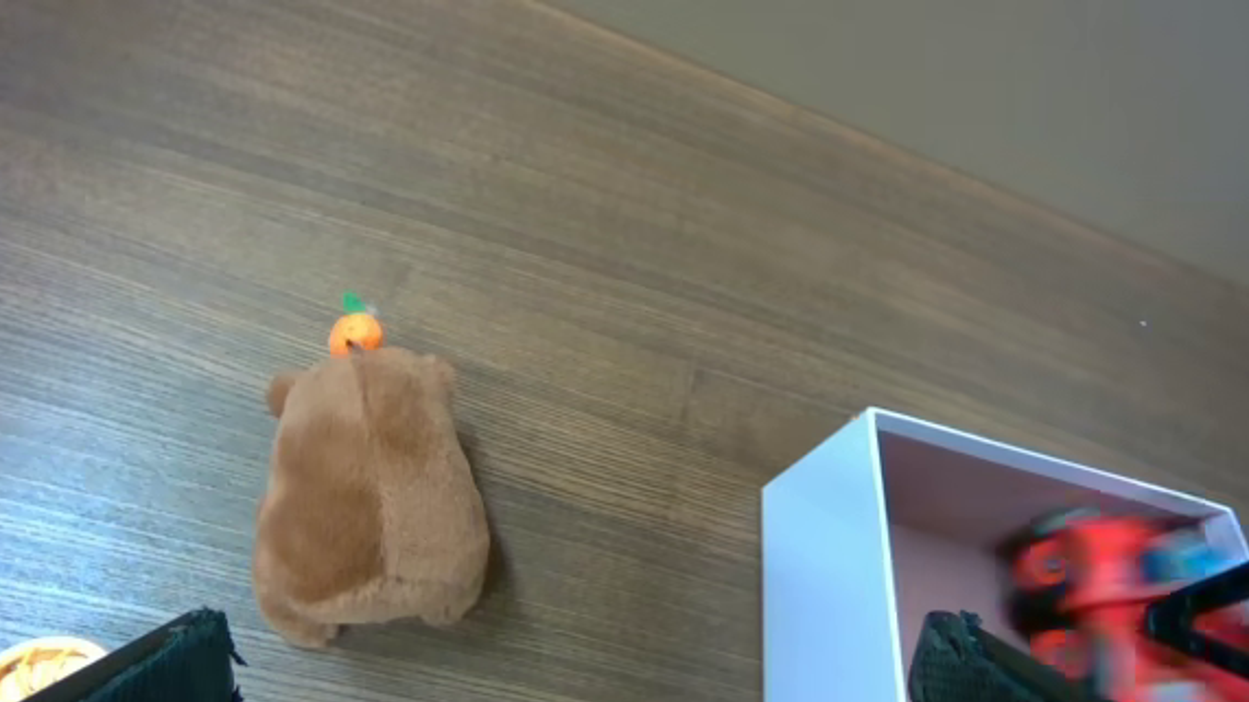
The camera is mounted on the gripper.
[request] How broad is the plush seen at 368,504? A rough figure will do.
[reply] Around 7 centimeters, I'd say.
[request] Depth reading at the plush seen at 368,504? A rough figure will do.
[reply] The plush seen at 368,504 sits about 22 centimeters away.
[request] How far does the camera sit from the container seen at 816,613? A rough figure will do.
[reply] Close to 29 centimeters.
[request] how far apart the plush seen at 368,504 and the container seen at 816,613
A rough figure will do.
[reply] 19 centimeters or so.
[request] i need the depth for the truck seen at 1112,602
A rough figure will do.
[reply] It's about 31 centimeters away.
